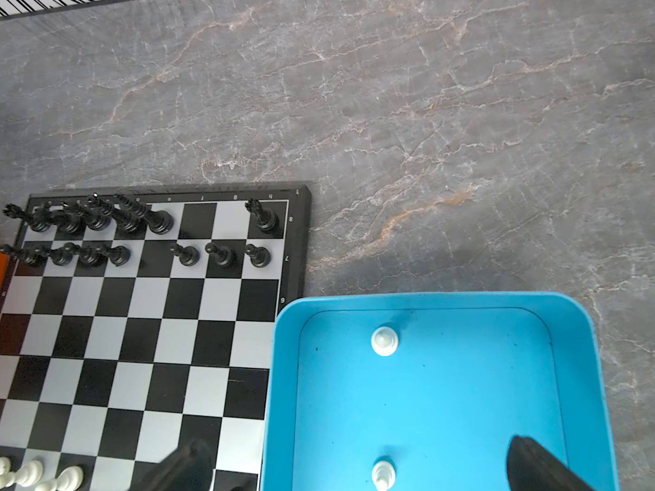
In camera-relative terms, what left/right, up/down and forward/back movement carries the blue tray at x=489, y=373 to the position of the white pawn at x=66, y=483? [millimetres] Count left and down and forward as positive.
[+299, +73, +0]
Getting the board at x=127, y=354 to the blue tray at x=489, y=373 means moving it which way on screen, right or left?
right
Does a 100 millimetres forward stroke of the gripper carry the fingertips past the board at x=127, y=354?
no
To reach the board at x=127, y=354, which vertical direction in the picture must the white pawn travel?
up
